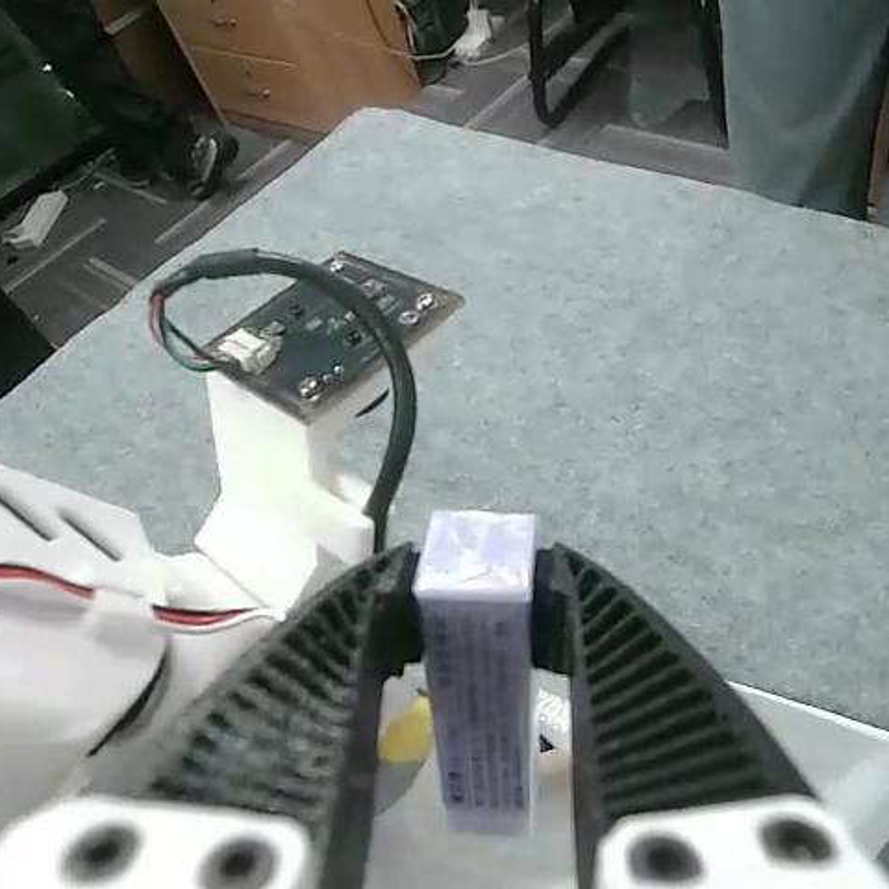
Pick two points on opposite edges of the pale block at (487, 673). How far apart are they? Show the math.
Actual span ≈ 1.7 cm
Opposite edges: (425, 673), (532, 673)
Span in the image = 532 - 425 = 107 px
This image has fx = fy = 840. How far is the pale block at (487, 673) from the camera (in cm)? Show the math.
Depth = focal length · actual span / span in the image = 840 · 1.7 / 107 = 13.3 cm
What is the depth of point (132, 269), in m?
1.96
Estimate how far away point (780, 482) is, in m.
0.41
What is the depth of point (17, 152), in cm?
237.5
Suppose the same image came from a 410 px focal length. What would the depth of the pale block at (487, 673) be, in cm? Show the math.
Depth = focal length · actual span / span in the image = 410 · 1.7 / 107 = 6.5 cm
